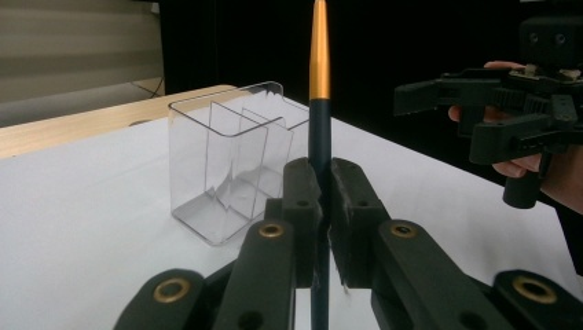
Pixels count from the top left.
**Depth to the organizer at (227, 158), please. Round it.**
20 cm from the camera.

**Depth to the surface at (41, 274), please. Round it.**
19 cm from the camera.

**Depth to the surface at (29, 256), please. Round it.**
20 cm from the camera.

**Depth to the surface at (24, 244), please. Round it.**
21 cm from the camera.

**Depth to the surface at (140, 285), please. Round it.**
20 cm from the camera.

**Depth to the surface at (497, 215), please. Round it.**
36 cm from the camera.

